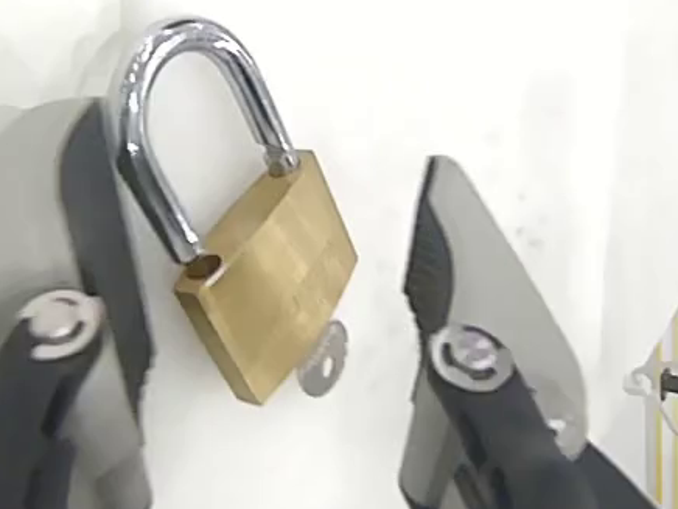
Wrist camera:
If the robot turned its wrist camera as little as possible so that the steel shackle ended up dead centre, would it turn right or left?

left

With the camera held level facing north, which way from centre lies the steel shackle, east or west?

west

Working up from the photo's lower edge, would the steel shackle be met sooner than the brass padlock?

no

